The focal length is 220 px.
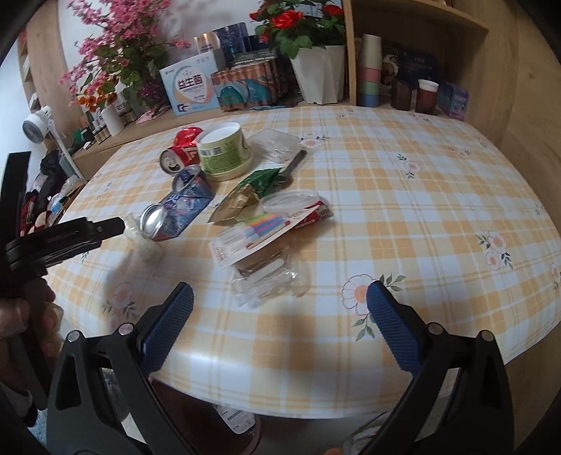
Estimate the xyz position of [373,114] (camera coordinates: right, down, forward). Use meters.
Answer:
(0.222, -0.263, 0.437)

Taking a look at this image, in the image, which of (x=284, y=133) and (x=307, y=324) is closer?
(x=307, y=324)

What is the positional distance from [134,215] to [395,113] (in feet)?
2.02

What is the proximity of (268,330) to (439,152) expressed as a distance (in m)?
0.41

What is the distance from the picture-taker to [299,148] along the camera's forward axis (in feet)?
1.11

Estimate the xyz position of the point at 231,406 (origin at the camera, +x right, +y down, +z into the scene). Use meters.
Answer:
(-0.043, 0.158, 0.133)

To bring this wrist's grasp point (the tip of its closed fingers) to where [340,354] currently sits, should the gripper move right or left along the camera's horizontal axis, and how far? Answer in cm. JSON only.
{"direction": "right", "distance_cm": 4.6}

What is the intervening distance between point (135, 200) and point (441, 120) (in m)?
0.75

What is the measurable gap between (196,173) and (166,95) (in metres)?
0.97

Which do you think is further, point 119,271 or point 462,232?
point 119,271

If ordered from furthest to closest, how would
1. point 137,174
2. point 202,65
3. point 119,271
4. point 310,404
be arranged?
point 202,65
point 137,174
point 119,271
point 310,404

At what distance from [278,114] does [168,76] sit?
568 mm

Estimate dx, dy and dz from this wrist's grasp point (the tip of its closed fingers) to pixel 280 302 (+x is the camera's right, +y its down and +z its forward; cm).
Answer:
(-0.2, 3.3, 5.4)

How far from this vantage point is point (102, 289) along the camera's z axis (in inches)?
8.17

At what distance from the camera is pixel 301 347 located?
15.4 cm

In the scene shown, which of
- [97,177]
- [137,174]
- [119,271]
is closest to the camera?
[119,271]

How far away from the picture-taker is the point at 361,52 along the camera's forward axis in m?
0.42

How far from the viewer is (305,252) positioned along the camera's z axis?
21.4cm

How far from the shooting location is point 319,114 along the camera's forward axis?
1.493 ft

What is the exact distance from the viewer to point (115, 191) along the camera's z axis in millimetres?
372

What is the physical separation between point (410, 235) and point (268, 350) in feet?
0.61

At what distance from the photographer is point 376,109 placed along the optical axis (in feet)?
1.51

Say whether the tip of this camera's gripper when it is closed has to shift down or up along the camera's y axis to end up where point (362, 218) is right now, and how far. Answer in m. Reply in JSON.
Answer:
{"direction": "up", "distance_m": 0.042}

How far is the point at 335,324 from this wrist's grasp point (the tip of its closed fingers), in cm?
7.3

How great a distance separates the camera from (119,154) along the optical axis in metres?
0.54

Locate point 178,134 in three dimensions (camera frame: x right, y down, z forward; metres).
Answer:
(-0.203, -0.179, 0.370)

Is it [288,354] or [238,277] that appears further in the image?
[238,277]
